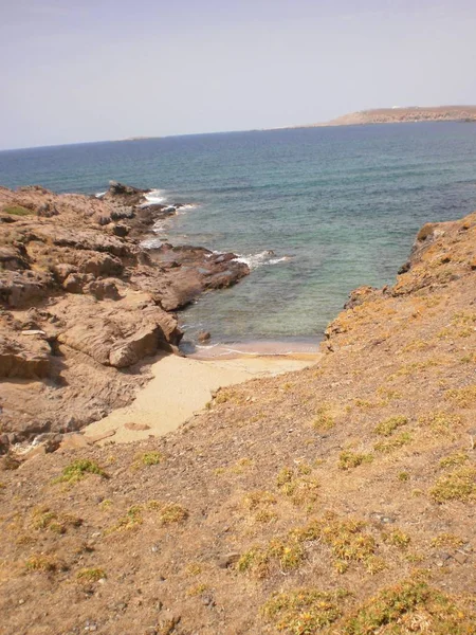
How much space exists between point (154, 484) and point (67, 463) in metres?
4.10

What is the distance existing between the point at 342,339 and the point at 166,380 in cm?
950

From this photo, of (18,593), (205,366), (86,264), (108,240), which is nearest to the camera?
(18,593)

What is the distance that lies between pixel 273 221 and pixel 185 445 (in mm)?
53768

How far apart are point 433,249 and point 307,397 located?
55.4 feet

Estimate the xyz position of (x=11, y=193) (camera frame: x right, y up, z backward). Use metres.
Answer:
(-24.19, 13.25, -52.28)

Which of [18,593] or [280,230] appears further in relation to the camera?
[280,230]

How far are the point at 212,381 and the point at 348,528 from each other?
1577cm

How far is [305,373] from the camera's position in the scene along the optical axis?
75.4 ft

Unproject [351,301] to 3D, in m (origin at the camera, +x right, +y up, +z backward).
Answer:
(7.56, 1.09, -32.59)

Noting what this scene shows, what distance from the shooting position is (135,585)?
1074 cm

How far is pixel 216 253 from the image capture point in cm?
5431

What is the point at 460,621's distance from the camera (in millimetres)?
7934

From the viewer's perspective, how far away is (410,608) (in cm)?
849

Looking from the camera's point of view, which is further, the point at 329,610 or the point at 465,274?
the point at 465,274

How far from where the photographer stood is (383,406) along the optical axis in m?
16.5

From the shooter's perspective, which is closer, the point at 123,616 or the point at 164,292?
the point at 123,616

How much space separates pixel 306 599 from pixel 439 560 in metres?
2.71

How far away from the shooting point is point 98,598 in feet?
34.2

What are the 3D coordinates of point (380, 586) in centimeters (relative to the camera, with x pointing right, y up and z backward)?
(269, -510, -928)

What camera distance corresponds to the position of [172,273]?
4750cm

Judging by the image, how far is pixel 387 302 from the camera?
91.2 ft

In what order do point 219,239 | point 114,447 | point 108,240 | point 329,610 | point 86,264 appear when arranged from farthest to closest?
point 219,239, point 108,240, point 86,264, point 114,447, point 329,610
